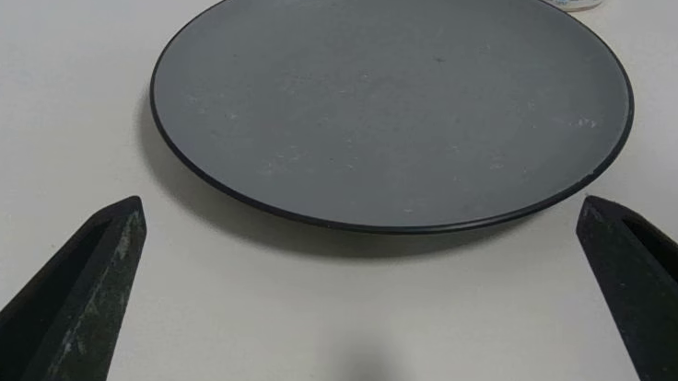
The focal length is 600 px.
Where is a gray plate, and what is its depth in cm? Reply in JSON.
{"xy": [389, 100], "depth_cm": 29.5}
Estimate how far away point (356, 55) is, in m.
0.322
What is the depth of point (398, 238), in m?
0.243
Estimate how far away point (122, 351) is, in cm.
21.0
